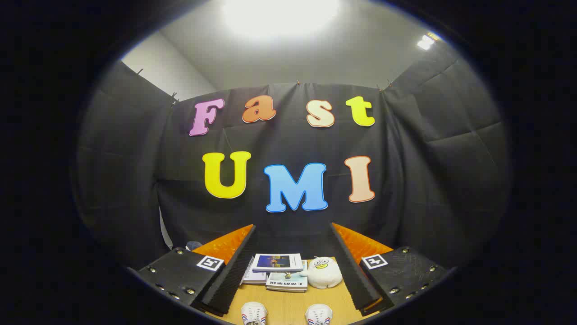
Question: Would you say the point at <350, 95> lies more than 200 centimetres from where the camera is?
Answer: nope

Question: Depth of the point at <395, 126> from the viewer, in centimeters?
Answer: Looks like 76.3 centimetres.

Question: Estimate depth: the point at <191, 92>. [centimeters]
Answer: 160.4 centimetres or so.

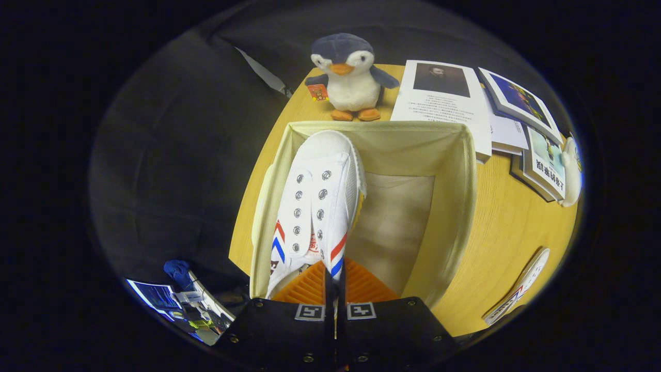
Question: Would you say the point at <364, 82> lies more than 15 centimetres from where the camera is?
Answer: yep

Question: Depth of the point at <250, 212> from the viewer, in centimeters?
Answer: Looks like 42.1 centimetres.

Question: Estimate depth: the point at <287, 254>. [centimeters]
Answer: 14.1 centimetres or so.

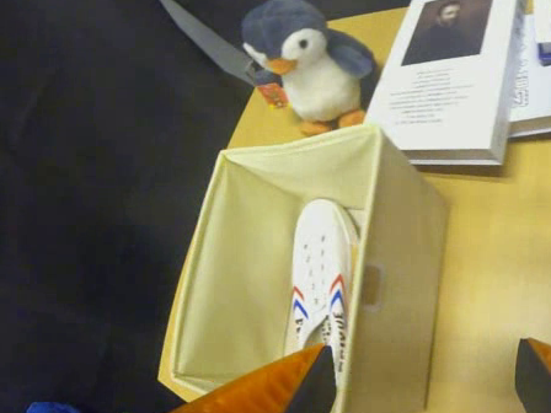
Question: Would you say the point at <385, 70> lies more than 20 centimetres from where the camera is?
Answer: yep

Question: Depth of the point at <527, 252> from the viewer, in centimeters?
Answer: Looks like 32.9 centimetres.

Question: Estimate depth: the point at <388, 64>. [centimeters]
Answer: 46.6 centimetres or so.

